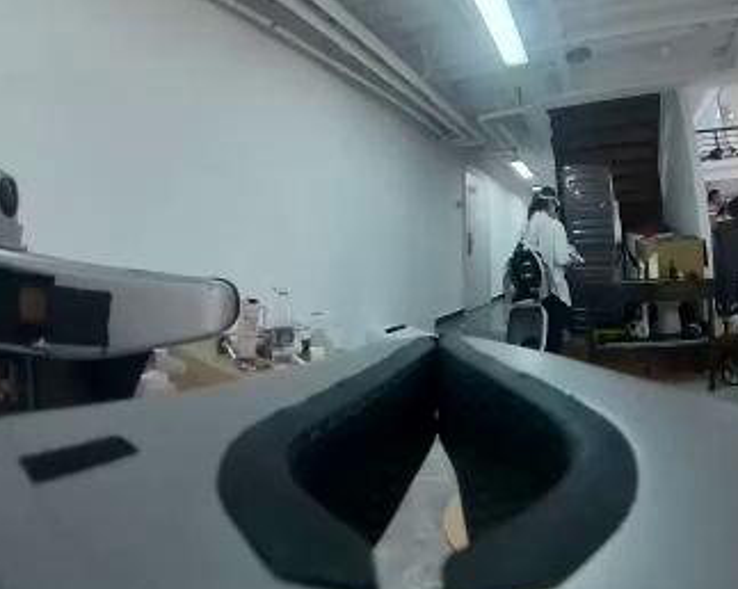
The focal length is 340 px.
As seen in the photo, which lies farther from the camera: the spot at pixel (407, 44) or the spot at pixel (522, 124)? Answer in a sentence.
As for the spot at pixel (407, 44) and the spot at pixel (522, 124), the farther away is the spot at pixel (522, 124).

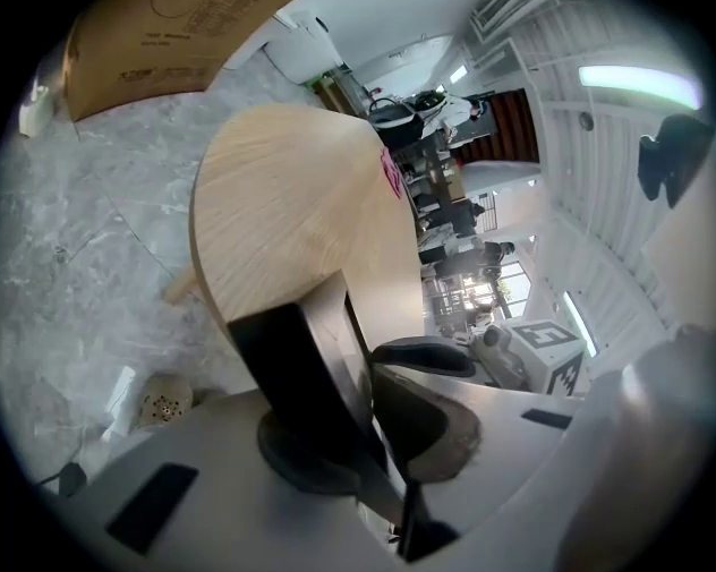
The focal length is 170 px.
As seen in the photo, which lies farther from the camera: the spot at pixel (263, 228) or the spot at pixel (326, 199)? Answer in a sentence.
As for the spot at pixel (263, 228) and the spot at pixel (326, 199), the farther away is the spot at pixel (326, 199).

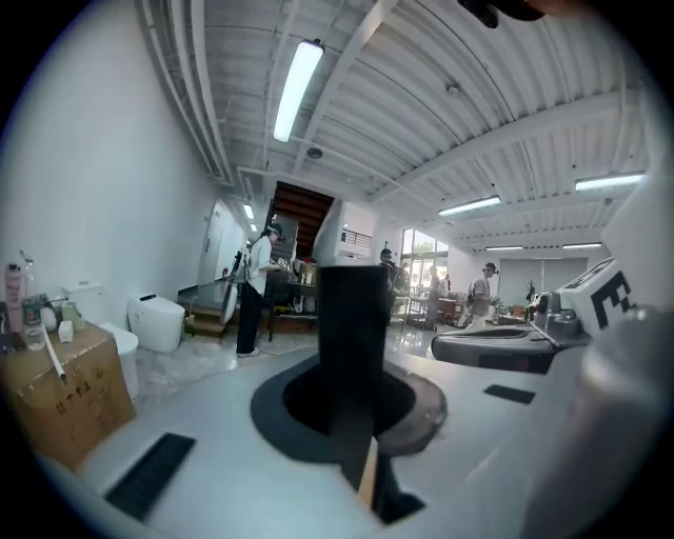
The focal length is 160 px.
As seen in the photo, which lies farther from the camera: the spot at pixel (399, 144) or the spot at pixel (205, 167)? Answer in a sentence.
As for the spot at pixel (399, 144) and the spot at pixel (205, 167), the farther away is the spot at pixel (205, 167).

